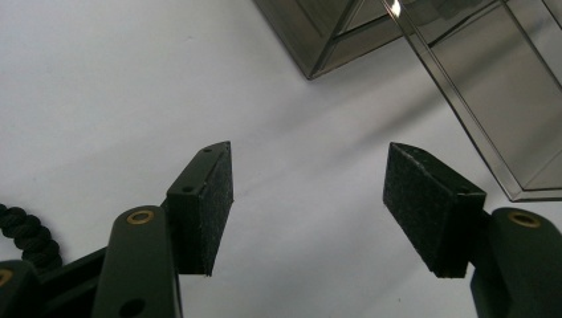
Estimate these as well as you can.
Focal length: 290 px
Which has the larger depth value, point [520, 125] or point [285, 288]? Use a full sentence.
Of the pair point [520, 125] and point [285, 288], the one farther out is point [285, 288].
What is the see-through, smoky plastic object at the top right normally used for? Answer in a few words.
holding or storing things
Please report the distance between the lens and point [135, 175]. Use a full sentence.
Along the camera's viewing axis, point [135, 175] is 13.9 centimetres out.
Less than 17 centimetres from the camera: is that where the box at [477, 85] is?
yes
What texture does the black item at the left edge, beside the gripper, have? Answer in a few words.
braided or twisted, with bumpy ridges
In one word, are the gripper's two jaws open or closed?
open
